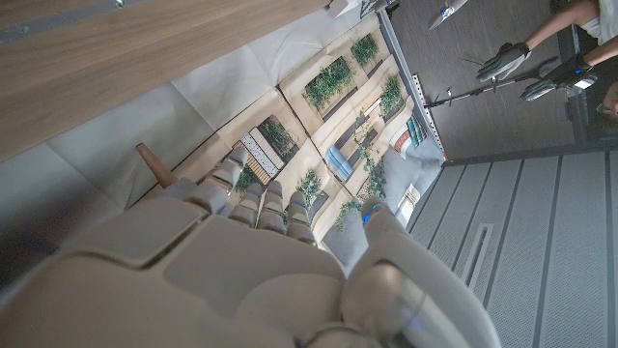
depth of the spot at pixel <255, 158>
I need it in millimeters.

558 mm.

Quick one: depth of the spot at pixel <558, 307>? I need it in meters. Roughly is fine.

1.02 m.

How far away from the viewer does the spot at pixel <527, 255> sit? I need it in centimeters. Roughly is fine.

123 cm.

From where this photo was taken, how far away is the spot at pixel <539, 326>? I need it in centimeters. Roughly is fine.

100 cm.

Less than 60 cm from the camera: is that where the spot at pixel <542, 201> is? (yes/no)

No.

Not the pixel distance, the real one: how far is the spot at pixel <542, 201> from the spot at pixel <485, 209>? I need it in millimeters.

294 mm.

